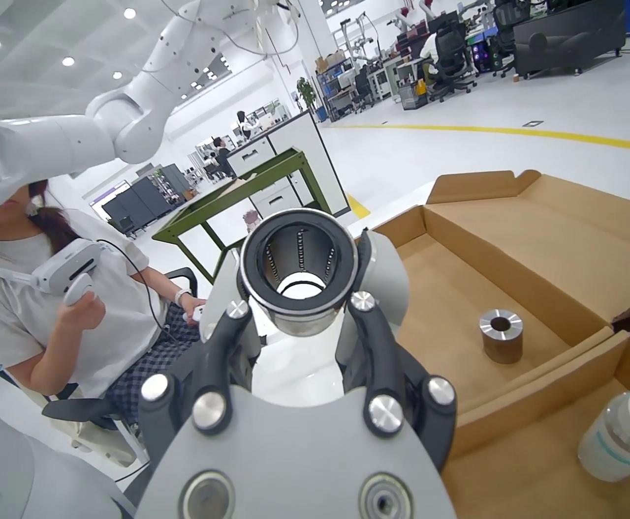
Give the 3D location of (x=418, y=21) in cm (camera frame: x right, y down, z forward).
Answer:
(203.4, -406.6, 387.0)

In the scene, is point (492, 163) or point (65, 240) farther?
point (492, 163)

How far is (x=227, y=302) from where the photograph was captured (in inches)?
3.79

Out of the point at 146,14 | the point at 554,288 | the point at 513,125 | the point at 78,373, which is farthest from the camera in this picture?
the point at 146,14

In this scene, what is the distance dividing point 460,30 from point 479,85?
813 mm

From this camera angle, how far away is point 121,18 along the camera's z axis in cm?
366.3

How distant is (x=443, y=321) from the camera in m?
0.315

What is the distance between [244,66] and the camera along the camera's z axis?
517.9cm

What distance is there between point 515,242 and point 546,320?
0.324ft

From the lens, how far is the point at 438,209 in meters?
0.405

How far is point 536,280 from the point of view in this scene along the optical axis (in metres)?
0.237

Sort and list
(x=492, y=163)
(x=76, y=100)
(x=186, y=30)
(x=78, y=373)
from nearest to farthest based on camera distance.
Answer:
(x=186, y=30) < (x=78, y=373) < (x=492, y=163) < (x=76, y=100)

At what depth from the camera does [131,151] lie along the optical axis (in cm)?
43.8

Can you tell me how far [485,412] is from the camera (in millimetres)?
176

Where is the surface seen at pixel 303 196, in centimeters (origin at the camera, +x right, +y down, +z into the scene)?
(-1.7, -48.6, 218.3)

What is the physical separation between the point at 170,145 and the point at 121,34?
2130mm

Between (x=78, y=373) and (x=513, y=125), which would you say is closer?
(x=78, y=373)

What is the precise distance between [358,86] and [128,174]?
542.9 cm

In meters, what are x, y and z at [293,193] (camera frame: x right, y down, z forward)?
(-0.111, -0.508, 2.158)

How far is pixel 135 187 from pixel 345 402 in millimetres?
5851

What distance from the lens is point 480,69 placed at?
355.9 cm

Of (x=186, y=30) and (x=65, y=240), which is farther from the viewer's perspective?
(x=65, y=240)

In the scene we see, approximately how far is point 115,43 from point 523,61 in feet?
21.613
